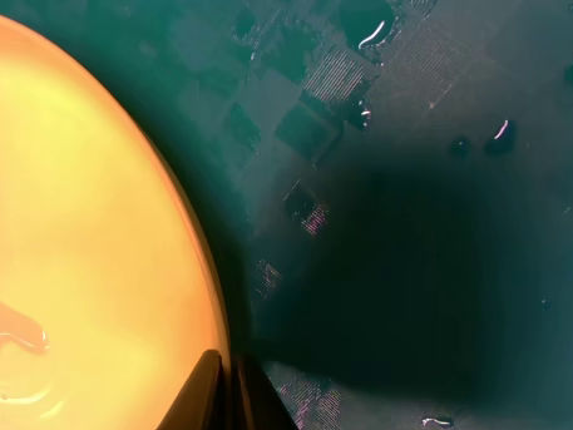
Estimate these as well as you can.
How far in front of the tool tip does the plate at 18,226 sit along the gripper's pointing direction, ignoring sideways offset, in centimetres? 4
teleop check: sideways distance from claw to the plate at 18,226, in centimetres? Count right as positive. -6
